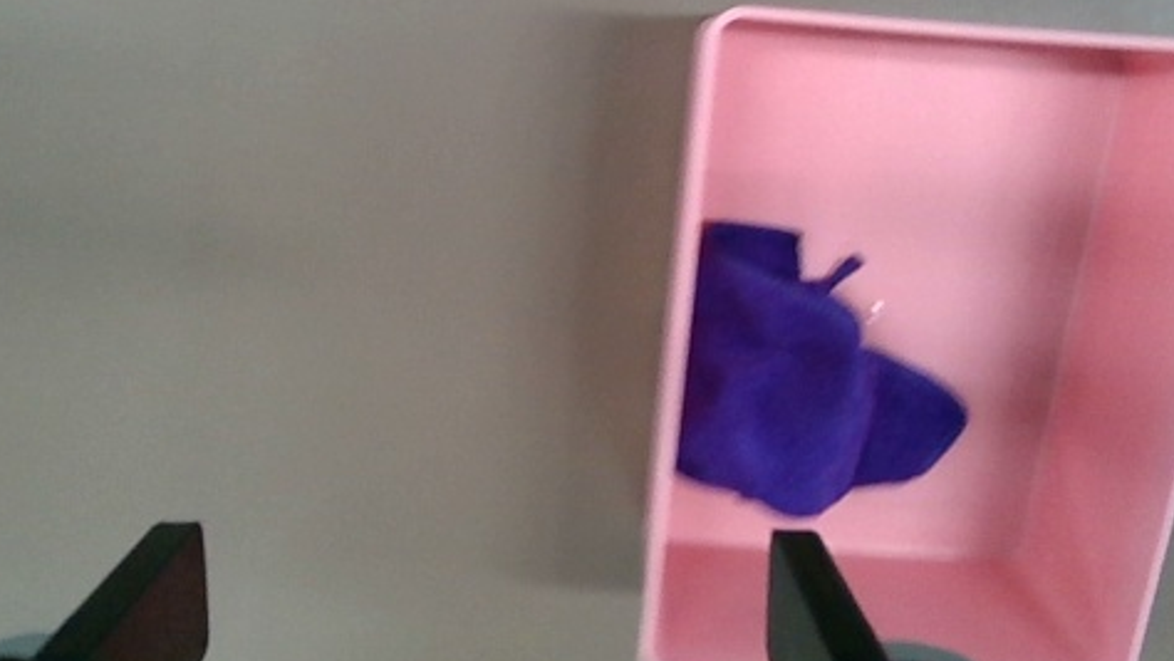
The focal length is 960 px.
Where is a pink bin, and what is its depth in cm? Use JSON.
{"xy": [1041, 191], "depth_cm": 50.6}
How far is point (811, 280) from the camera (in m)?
0.508
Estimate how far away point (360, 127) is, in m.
0.499
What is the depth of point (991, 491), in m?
0.550
